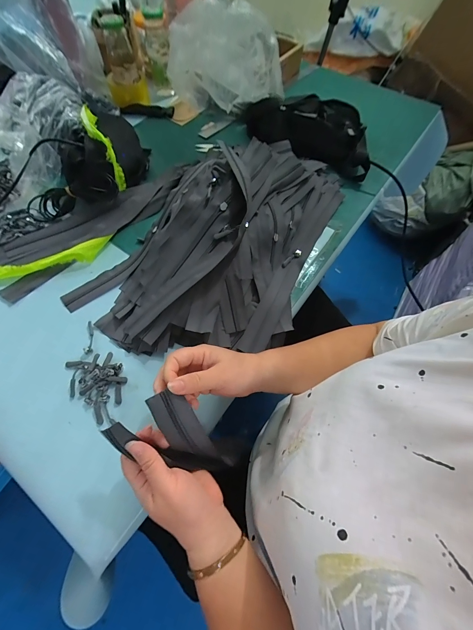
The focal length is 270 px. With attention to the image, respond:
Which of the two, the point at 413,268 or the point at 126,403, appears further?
the point at 413,268

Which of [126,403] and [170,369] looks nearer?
[170,369]

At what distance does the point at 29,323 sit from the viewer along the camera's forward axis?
42.8cm

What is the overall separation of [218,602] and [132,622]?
884mm

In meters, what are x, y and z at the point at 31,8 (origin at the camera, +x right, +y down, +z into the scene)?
(-0.405, -0.607, 0.536)

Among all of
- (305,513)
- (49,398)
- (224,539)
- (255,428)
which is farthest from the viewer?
(255,428)

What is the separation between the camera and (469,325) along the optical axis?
237 millimetres

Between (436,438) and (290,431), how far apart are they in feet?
0.494

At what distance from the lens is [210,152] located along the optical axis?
586 millimetres

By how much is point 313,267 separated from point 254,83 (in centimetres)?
44.9

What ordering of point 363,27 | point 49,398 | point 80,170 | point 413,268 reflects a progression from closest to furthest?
1. point 49,398
2. point 80,170
3. point 363,27
4. point 413,268

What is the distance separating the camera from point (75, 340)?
0.413m

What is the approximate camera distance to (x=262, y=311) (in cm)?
43.3

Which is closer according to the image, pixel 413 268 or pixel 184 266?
pixel 184 266

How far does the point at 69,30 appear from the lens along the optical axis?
0.578 m

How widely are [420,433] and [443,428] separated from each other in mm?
16

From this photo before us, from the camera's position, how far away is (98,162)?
0.496 m

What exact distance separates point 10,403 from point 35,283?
199mm

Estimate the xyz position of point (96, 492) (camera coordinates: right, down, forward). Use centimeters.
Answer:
(-16.7, 21.2, 32.3)

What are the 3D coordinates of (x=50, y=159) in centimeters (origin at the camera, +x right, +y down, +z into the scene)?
(-35.5, -29.8, 51.8)

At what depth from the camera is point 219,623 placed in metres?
0.248

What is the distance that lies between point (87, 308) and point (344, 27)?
1641 mm

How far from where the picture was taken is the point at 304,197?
1.759 feet
